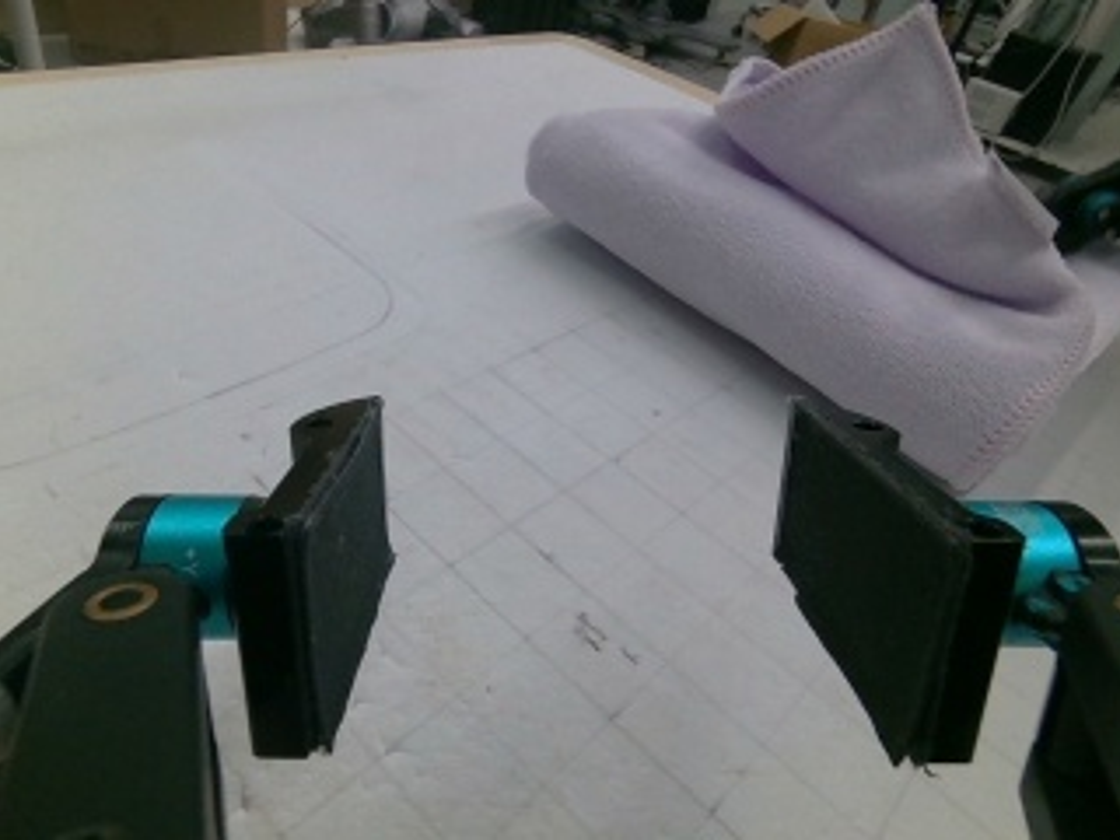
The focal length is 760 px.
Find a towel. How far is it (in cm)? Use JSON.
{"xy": [817, 211], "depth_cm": 25.2}
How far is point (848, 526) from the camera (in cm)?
8.7
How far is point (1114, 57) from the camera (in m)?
2.75
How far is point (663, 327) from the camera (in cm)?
26.6
